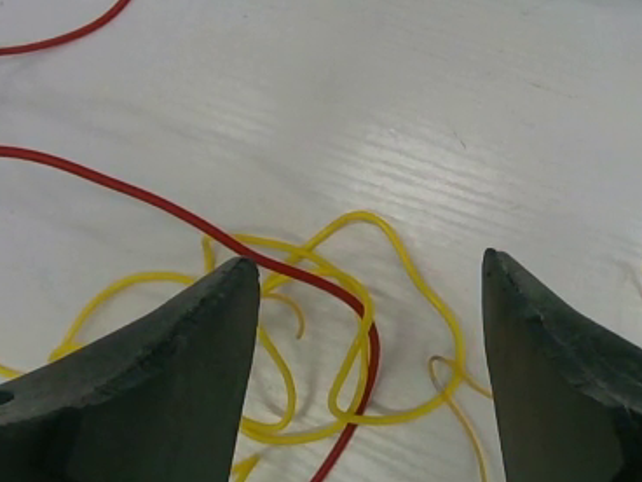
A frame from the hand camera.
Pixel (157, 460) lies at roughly 9.0 cm from the camera.
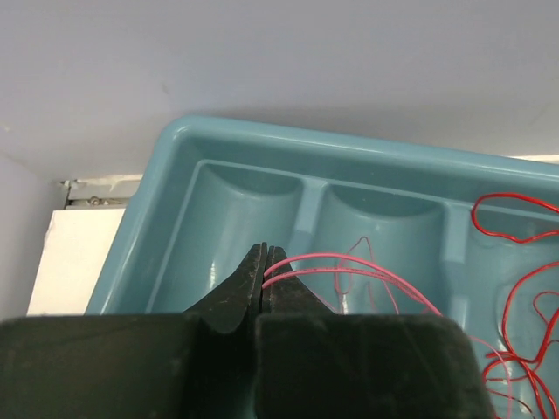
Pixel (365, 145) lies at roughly 26.1 cm from the camera.
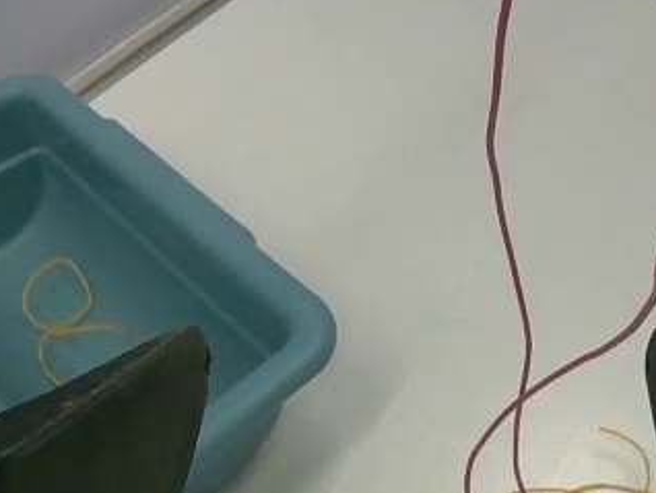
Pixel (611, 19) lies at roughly 66.8 cm from the camera.
